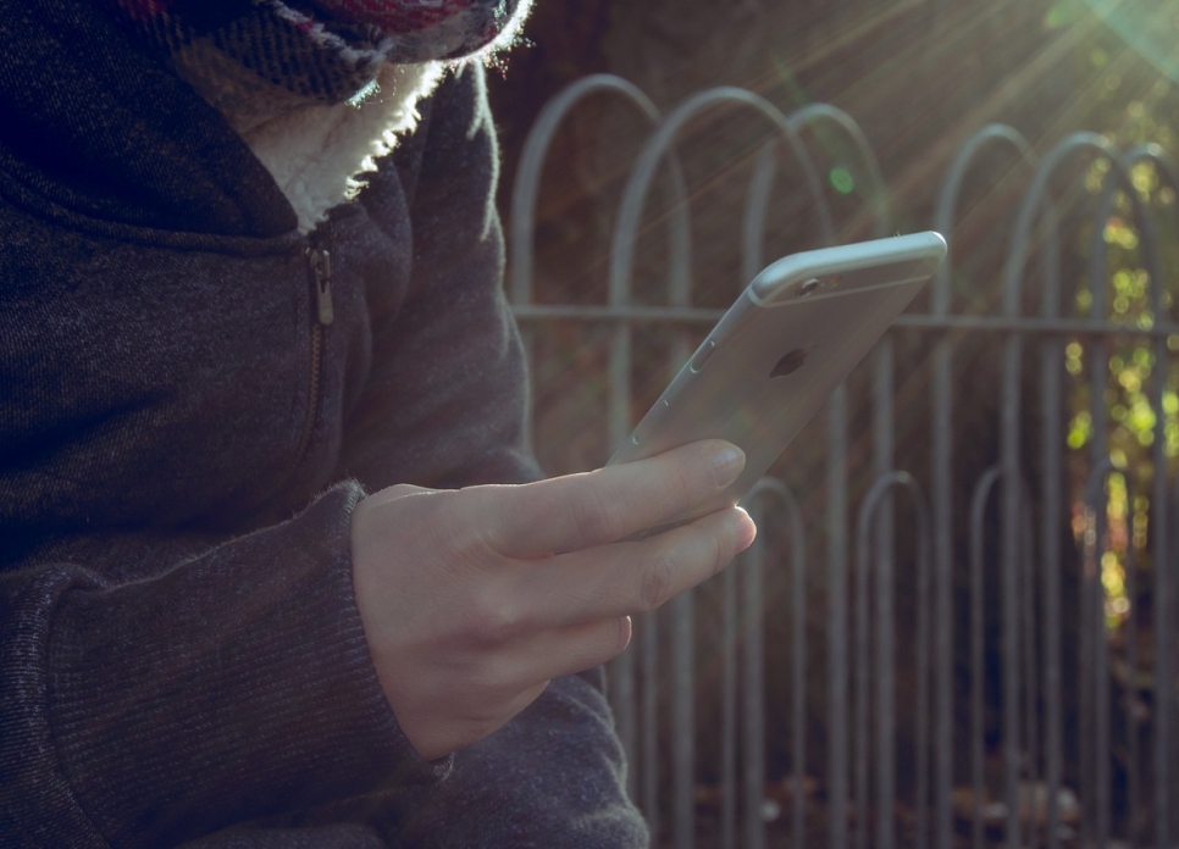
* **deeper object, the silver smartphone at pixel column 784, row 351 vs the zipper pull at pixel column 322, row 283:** zipper pull
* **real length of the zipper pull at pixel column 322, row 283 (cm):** 2.6
